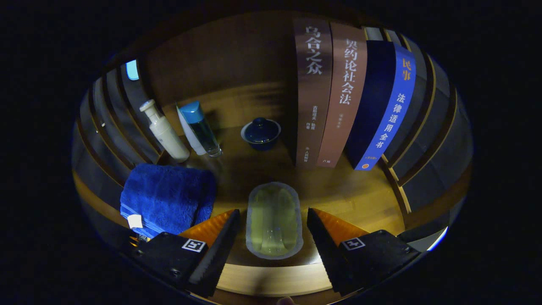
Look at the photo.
How far from the camera would you say the white pump bottle at (164, 131) is? Tell me briefly.
=> Depth: 21 cm.
In the actual world, the spot at pixel (377, 160) is how far from the folded blue terry towel at (167, 197)? Tell me briefly.
=> Looks like 34 cm.
The wooden countertop at (360, 195) is how far from the blue cap at (192, 112)? Tell me briefly.
=> 32 cm or so.
How far is the dark blue lidded ceramic cup at (261, 133) from me, looking through this camera? Tell me briefly.
=> Roughly 24 cm from the viewpoint.
